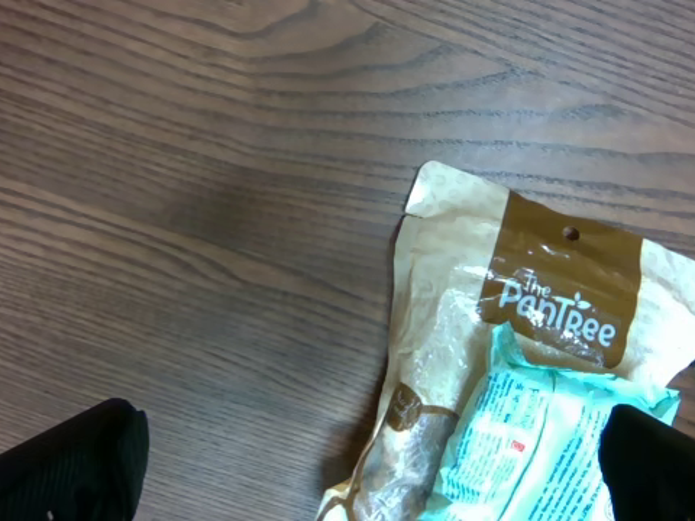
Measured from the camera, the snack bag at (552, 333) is 203 mm away.
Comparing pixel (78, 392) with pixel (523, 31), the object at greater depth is pixel (78, 392).
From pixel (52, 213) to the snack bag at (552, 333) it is 245 mm.
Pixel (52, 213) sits 237 mm from the camera.
